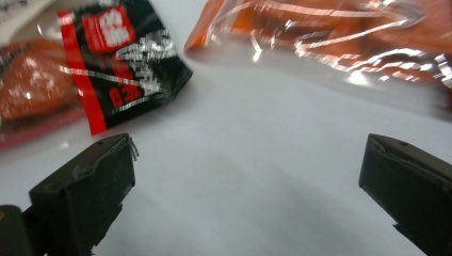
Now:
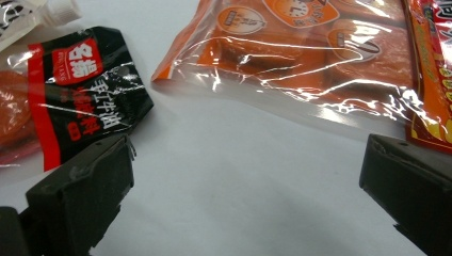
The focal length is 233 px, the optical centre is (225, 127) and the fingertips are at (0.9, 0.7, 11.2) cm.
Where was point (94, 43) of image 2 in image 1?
[123, 9]
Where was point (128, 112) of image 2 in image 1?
[166, 79]
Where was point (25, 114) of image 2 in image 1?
[66, 81]
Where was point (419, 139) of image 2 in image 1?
out of view
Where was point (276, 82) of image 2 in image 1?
[312, 50]
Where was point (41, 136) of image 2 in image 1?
[84, 101]
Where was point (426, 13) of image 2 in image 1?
out of view
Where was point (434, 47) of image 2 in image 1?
out of view
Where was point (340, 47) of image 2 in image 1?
[379, 12]
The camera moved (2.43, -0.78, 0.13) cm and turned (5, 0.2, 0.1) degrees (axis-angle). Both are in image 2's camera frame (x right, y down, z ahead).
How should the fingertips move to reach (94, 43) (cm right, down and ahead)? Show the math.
Match in image 1: (123, 9)
Lens distortion: small
Corrected for the turn = (123, 9) rotated by (-5, -0.2, -0.1) degrees = (126, 34)
Disparity in x = 126 − 94 = 32 px
Pixels from centre = 126 − 225 = -99 px
Depth = (focal length × move right − pixels from centre × move ahead) ÷ disparity = (233 × 2.43 − (-99) × 0.13) ÷ 32 = (566.19 − (-12.87)) ÷ 32 = 579.06 ÷ 32 = 18.1 cm
Right of the camera = (x − centre x) × depth ÷ focal length = (94 − 225) × 18.1 ÷ 233 = -10.2 cm
Down from the camera = (y − centre y) × depth ÷ focal length = (43 − 127) × 18.1 ÷ 233 = -6.5 cm
Offset = (right, down, depth) − fingertips = (-10.2, -6.5, 18.1) − (0.9, 0.7, 11.2) = (-11.1, -7.2, 6.9) cm
Between the fingers? no
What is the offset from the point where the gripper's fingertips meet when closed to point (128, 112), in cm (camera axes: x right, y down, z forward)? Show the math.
Match in image 1: (166, 79)
Lens distortion: small
Corrected for the turn = (166, 79) rotated by (-5, -0.2, -0.1) degrees = (166, 100)
Disparity in x = 166 − 128 = 38 px
Pixels from centre = 166 − 225 = -59 px
Depth = (focal length × move right − pixels from centre × move ahead) ÷ disparity = (233 × 2.43 − (-59) × 0.13) ÷ 38 = (566.19 − (-7.67)) ÷ 38 = 573.86 ÷ 38 = 15.1 cm
Right of the camera = (x − centre x) × depth ÷ focal length = (128 − 225) × 15.1 ÷ 233 = -6.3 cm
Down from the camera = (y − centre y) × depth ÷ focal length = (112 − 127) × 15.1 ÷ 233 = -1.0 cm
Offset = (right, down, depth) − fingertips = (-6.3, -1.0, 15.1) − (0.9, 0.7, 11.2) = (-7.2, -1.7, 3.9) cm
Between the fingers? no
